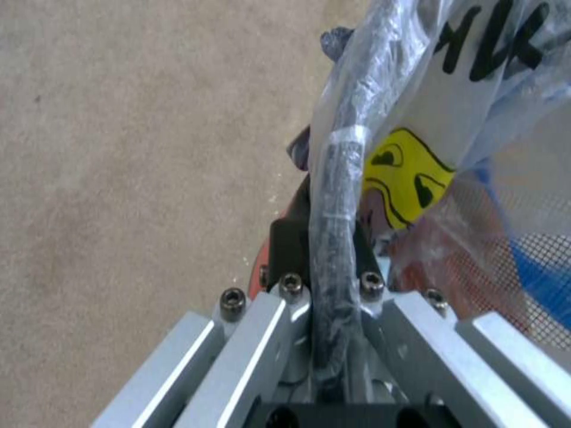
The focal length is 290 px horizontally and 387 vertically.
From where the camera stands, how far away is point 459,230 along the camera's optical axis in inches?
8.59

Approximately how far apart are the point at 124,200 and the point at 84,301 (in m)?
0.124

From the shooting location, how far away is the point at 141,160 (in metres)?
0.483

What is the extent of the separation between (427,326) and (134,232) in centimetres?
45.8

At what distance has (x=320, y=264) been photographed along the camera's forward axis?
91 mm

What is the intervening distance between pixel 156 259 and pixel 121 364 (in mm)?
117

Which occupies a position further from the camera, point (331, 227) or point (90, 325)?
point (90, 325)

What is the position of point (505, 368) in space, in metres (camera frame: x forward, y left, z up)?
(0.067, -0.051, -0.027)

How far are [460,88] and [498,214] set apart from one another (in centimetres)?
9.4

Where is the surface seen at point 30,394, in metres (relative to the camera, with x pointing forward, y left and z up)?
(0.348, 0.308, -0.164)

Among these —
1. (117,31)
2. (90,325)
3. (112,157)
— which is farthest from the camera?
(117,31)

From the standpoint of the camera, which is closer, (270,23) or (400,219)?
(400,219)

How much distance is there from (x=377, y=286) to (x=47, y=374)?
444 mm

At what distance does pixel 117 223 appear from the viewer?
440 millimetres

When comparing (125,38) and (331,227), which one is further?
(125,38)

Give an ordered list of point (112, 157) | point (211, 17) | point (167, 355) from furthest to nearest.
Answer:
point (211, 17), point (112, 157), point (167, 355)

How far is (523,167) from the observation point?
0.560 feet

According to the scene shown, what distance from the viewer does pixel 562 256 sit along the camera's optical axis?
0.178 m

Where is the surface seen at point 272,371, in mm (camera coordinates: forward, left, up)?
(80, 3, -33)

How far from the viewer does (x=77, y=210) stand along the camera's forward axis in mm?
428

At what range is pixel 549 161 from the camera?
0.528 ft

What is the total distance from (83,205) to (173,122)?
0.584 ft

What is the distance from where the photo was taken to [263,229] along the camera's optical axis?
1.698 feet
